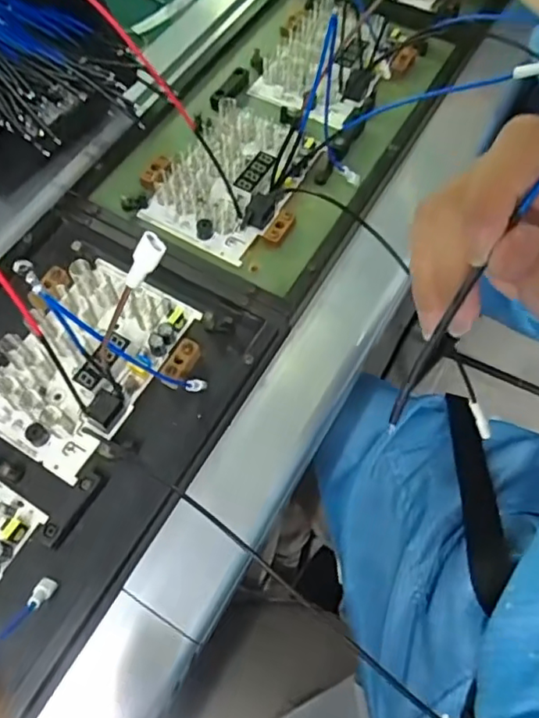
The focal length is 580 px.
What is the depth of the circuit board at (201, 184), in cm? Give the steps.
Edges: (255, 112), (189, 244)
Physical span ≈ 11.1 cm
Span in the image = √((255 - 189)² + (244 - 112)²) = 148 px
Distance = focal length · physical span / span in the image = 580 · 11.1 / 148 = 43.5 cm
